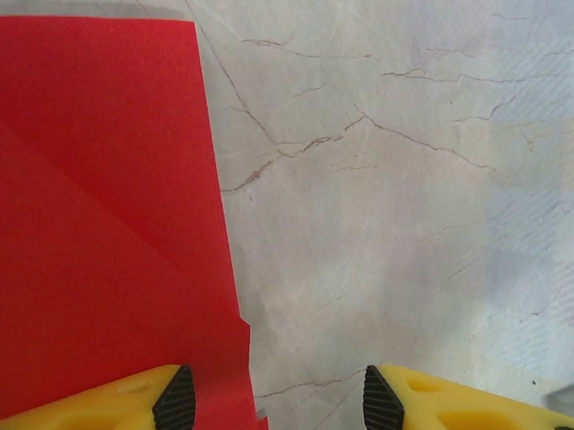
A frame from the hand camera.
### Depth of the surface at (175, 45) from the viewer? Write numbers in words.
eight centimetres

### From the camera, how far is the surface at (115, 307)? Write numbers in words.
eight centimetres

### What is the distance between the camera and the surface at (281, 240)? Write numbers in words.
eleven centimetres

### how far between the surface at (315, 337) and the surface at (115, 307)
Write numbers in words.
six centimetres

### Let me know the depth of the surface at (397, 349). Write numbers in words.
sixteen centimetres

